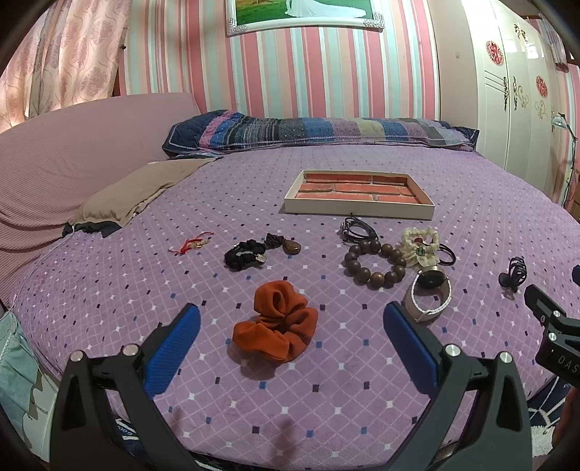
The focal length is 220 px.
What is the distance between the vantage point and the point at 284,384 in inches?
7.64

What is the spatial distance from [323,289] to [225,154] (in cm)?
121.0

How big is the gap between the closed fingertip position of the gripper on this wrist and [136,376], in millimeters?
96

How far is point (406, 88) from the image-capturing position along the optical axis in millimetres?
1483

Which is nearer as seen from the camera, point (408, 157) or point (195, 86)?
point (408, 157)

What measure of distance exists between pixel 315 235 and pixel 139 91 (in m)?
1.64

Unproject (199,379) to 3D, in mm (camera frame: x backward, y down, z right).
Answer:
(-199, 159, -102)

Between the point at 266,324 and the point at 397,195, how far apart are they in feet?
1.61

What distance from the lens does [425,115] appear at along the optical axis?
1.59 m

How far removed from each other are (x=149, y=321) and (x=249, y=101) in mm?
1965

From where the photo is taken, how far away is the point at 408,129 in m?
1.20

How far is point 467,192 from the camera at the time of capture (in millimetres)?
555

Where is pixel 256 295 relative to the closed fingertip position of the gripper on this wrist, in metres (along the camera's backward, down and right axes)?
(-0.099, 0.026, -0.036)

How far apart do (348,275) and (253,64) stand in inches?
78.96

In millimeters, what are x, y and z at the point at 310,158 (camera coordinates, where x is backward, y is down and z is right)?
(-958, -357, 90)

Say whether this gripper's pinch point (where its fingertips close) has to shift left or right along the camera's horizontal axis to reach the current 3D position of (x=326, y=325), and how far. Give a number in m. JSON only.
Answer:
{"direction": "right", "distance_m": 0.043}

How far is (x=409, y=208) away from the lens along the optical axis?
1.397ft

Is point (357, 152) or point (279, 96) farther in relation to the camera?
point (279, 96)

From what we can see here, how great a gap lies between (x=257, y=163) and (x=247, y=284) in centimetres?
73.1

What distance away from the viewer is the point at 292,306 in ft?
0.73

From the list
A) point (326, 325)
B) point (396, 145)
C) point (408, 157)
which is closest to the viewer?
point (326, 325)

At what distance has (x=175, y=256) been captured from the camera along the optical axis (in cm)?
37.9

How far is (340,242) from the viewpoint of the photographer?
14.92 inches

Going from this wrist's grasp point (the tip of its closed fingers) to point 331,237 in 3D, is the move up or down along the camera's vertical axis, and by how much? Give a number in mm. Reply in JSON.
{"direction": "up", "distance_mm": 35}

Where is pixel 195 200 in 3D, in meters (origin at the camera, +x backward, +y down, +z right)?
(-0.628, -0.112, -0.288)

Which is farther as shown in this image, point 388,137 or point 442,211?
point 388,137

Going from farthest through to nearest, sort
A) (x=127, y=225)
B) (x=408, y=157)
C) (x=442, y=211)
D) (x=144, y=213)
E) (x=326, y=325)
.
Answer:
(x=408, y=157) > (x=144, y=213) > (x=127, y=225) > (x=442, y=211) > (x=326, y=325)
